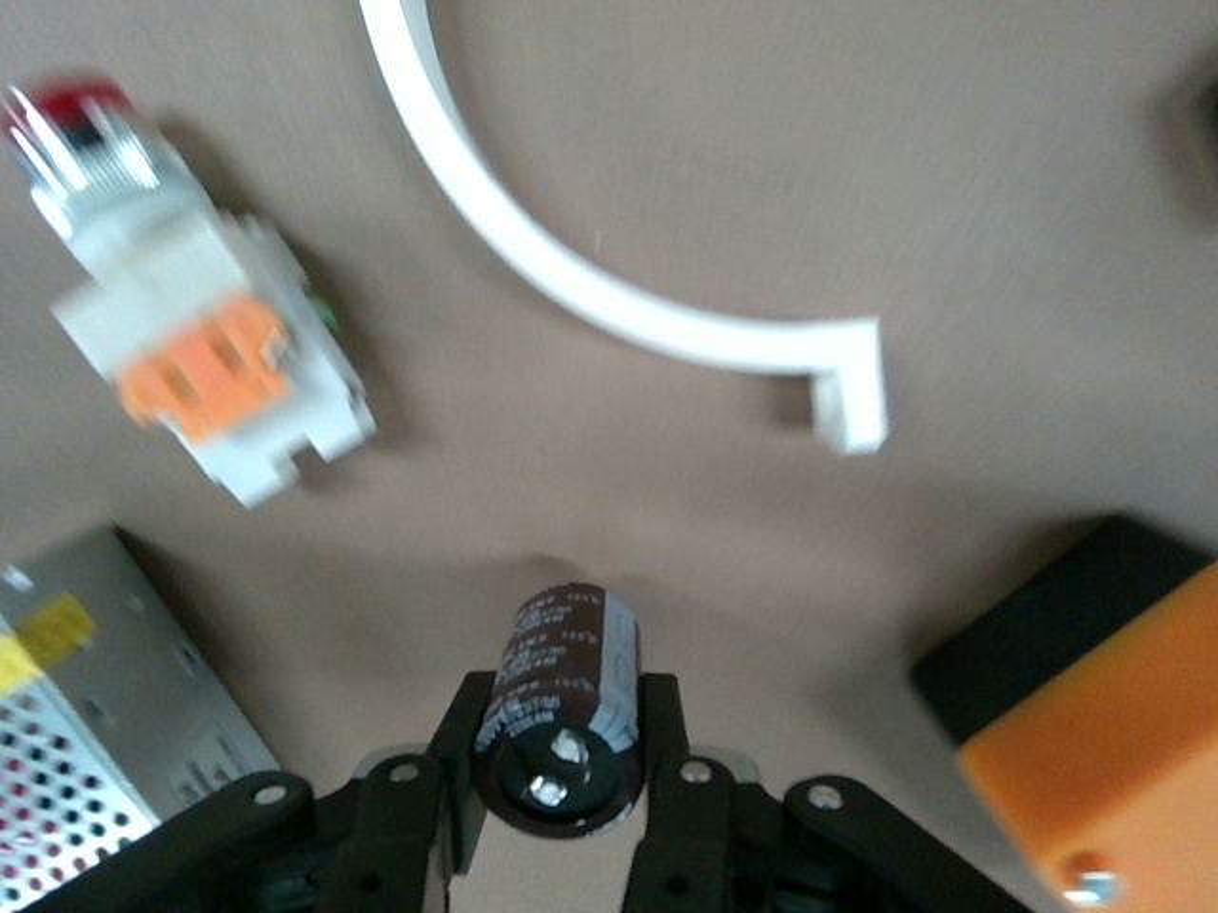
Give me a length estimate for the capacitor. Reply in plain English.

End to end, the capacitor spans about 5.0cm.

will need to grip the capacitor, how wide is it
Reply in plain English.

The estimated width of the capacitor is 2.7cm.

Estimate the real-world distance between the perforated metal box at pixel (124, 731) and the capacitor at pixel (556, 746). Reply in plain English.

The perforated metal box at pixel (124, 731) and the capacitor at pixel (556, 746) sit about 9.9cm from each other.

